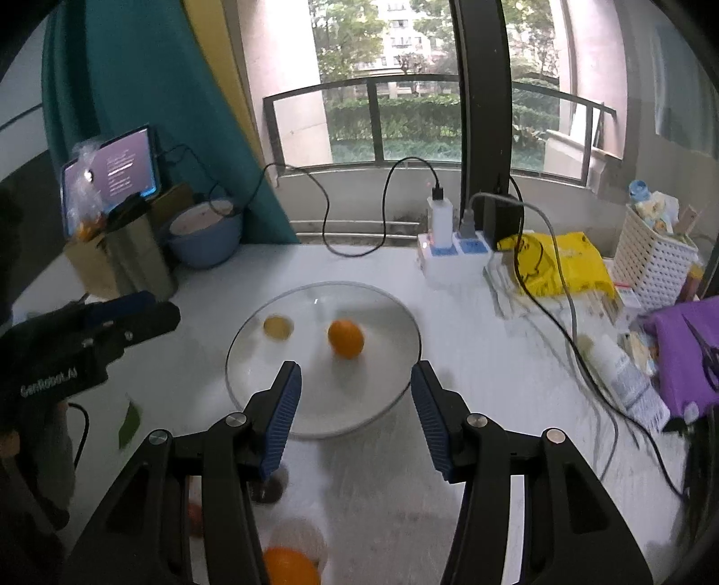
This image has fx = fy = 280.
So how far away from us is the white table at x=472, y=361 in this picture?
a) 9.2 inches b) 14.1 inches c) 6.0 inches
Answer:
a
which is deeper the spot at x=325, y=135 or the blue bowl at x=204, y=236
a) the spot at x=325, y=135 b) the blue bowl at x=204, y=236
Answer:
a
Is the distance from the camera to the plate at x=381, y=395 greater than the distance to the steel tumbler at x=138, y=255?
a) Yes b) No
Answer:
b
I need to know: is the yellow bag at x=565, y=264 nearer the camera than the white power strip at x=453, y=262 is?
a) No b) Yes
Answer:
b
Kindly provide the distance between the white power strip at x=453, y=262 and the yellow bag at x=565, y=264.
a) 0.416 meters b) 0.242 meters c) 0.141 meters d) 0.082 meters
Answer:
c
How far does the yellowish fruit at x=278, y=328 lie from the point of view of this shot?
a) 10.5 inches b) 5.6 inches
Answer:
a
